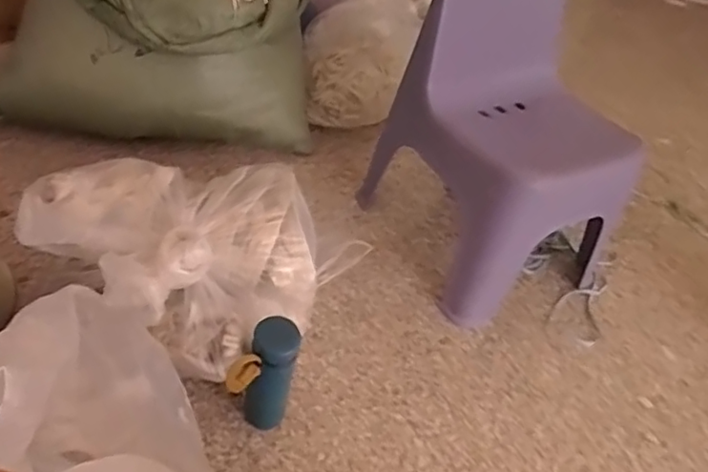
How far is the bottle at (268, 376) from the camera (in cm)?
88.0
